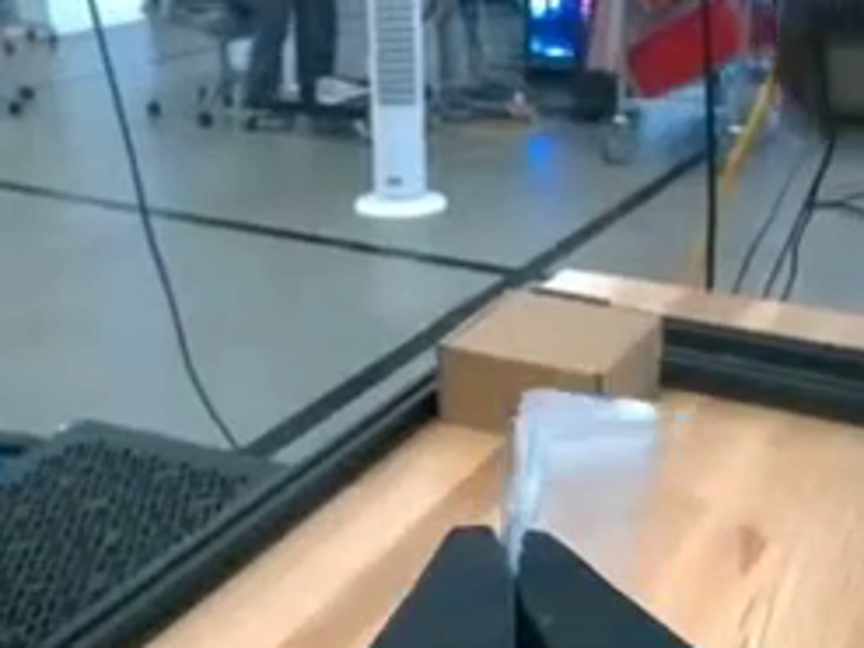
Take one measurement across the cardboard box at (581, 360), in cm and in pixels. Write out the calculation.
Real size ≈ 13.5 cm
Endpoints: (442, 360), (659, 360)
Size in pixels = 659 - 442 = 217 px
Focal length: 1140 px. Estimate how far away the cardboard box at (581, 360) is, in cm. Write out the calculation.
Distance = focal length · real size / size in pixels = 1140 · 13.5 / 217 = 70.9 cm
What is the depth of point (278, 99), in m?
4.692
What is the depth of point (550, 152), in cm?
437.4
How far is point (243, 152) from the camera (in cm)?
452.5
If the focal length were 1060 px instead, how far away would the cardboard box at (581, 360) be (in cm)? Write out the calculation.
Distance = focal length · real size / size in pixels = 1060 · 13.5 / 217 = 65.9 cm
